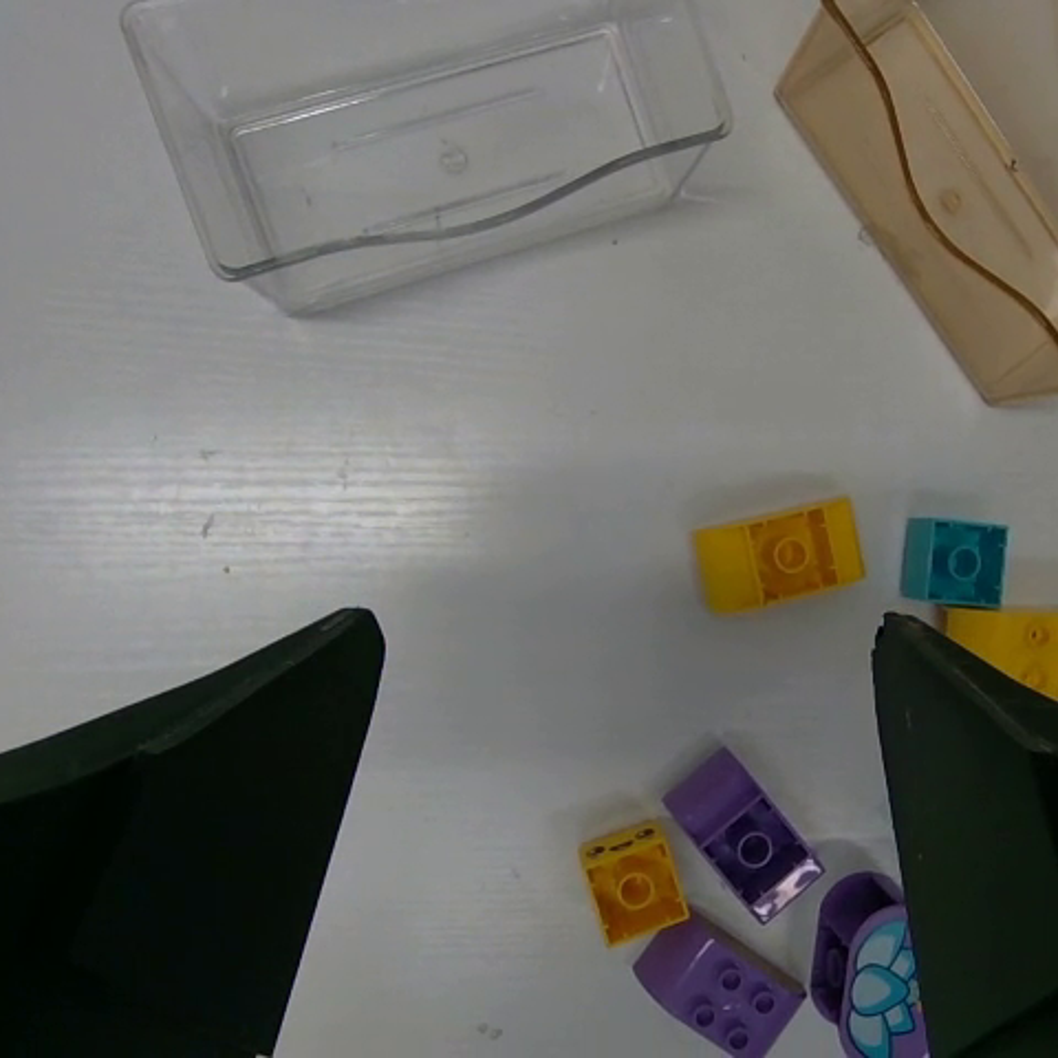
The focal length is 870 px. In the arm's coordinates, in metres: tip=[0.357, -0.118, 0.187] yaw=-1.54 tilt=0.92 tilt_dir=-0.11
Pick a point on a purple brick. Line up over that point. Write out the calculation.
Purple brick: at (719, 805)
Going straight down, the gripper lands at: (542, 592)
Error right in the picture ≈ 0.064 m
Error up in the picture ≈ -0.077 m
Picture right, in the arm's axes = (cos(yaw), sin(yaw)) = (cos(-1.54), sin(-1.54)) = (0.031, -1.000)
Picture up, in the arm's axes = (-sin(yaw), cos(yaw)) = (1.000, 0.031)
Move = error right × picture right + error up × picture up = 0.064 × (0.031, -1.000) + (-0.077) × (1.000, 0.031) = (-0.075, -0.066) m
New position = tip + move = (0.357, -0.118) + (-0.075, -0.066) = (0.282, -0.184) m
Length of the move = √((-0.075)² + (-0.066)²) = 0.100 m
Lined up before moving (within 0.02 m)? 0.100 ≥ 0.02, so no
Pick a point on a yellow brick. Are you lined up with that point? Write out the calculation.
Yellow brick: at (1052, 651)
Going straight down, the gripper lands at: (542, 592)
Error right in the picture ≈ 0.182 m
Error up in the picture ≈ -0.021 m
Picture right, in the arm's axes = (cos(yaw), sin(yaw)) = (cos(-1.54), sin(-1.54)) = (0.031, -1.000)
Picture up, in the arm's axes = (-sin(yaw), cos(yaw)) = (1.000, 0.031)
Move = error right × picture right + error up × picture up = 0.182 × (0.031, -1.000) + (-0.021) × (1.000, 0.031) = (-0.015, -0.183) m
New position = tip + move = (0.357, -0.118) + (-0.015, -0.183) = (0.342, -0.301) m
Length of the move = √((-0.015)² + (-0.183)²) = 0.184 m
Lined up (within 0.02 m)? 0.184 ≥ 0.02, so no
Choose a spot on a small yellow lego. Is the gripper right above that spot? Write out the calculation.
Small yellow lego: at (799, 552)
Going straight down, the gripper lands at: (542, 592)
Error right in the picture ≈ 0.092 m
Error up in the picture ≈ 0.015 m
Picture right, in the arm's axes = (cos(yaw), sin(yaw)) = (cos(-1.54), sin(-1.54)) = (0.031, -1.000)
Picture up, in the arm's axes = (-sin(yaw), cos(yaw)) = (1.000, 0.031)
Move = error right × picture right + error up × picture up = 0.092 × (0.031, -1.000) + 0.015 × (1.000, 0.031) = (0.018, -0.092) m
New position = tip + move = (0.357, -0.118) + (0.018, -0.092) = (0.375, -0.210) m
Length of the move = √(0.018² + (-0.092)²) = 0.094 m
Lined up (within 0.02 m)? 0.094 ≥ 0.02, so no
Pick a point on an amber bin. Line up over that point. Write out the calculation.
Amber bin: at (1052, 243)
Going straight down, the gripper lands at: (542, 592)
Error right in the picture ≈ 0.204 m
Error up in the picture ≈ 0.142 m
Picture right, in the arm's axes = (cos(yaw), sin(yaw)) = (cos(-1.54), sin(-1.54)) = (0.031, -1.000)
Picture up, in the arm's axes = (-sin(yaw), cos(yaw)) = (1.000, 0.031)
Move = error right × picture right + error up × picture up = 0.204 × (0.031, -1.000) + 0.142 × (1.000, 0.031) = (0.148, -0.200) m
New position = tip + move = (0.357, -0.118) + (0.148, -0.200) = (0.505, -0.318) m
Length of the move = √(0.148² + (-0.200)²) = 0.249 m
Lined up before moving (within 0.02 m)? 0.249 ≥ 0.02, so no
